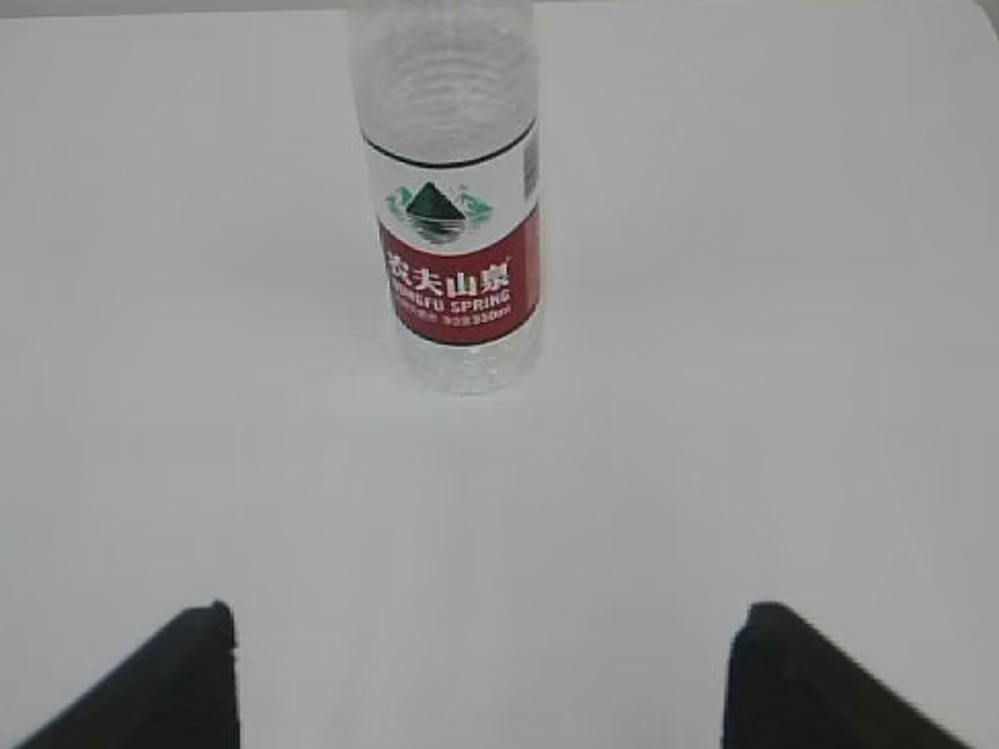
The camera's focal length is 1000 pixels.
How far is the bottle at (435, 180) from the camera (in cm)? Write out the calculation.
True span ≈ 5.9 cm
Edge pixels: (371, 183), (537, 176)
Span in pixels = √((537 − 371)² + (183 − 176)²) = 166 px
Distance from the camera = focal length × true span / span in pixels = 1000 × 5.9 / 166 = 35.5 cm
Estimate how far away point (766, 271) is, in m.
0.465
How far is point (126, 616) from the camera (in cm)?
37.3
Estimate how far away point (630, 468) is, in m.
0.402
